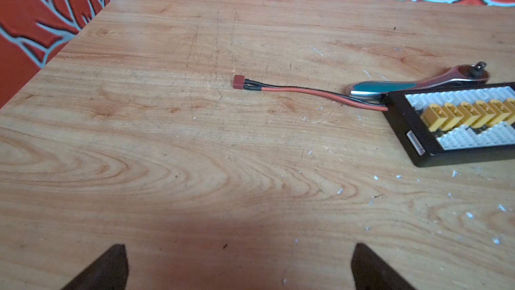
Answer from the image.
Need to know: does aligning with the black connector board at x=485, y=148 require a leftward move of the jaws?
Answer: No.
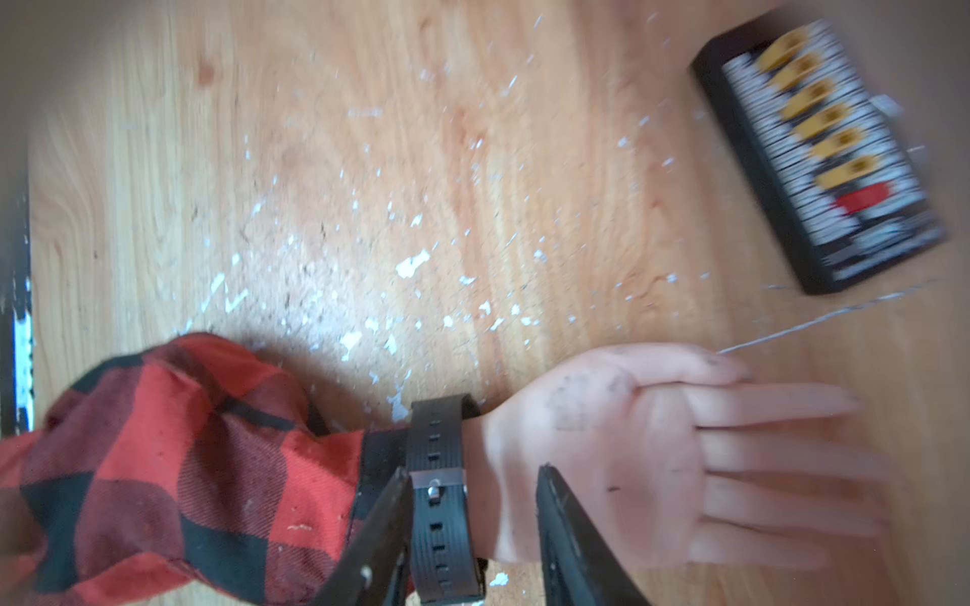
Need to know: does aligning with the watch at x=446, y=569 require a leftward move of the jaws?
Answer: Yes.
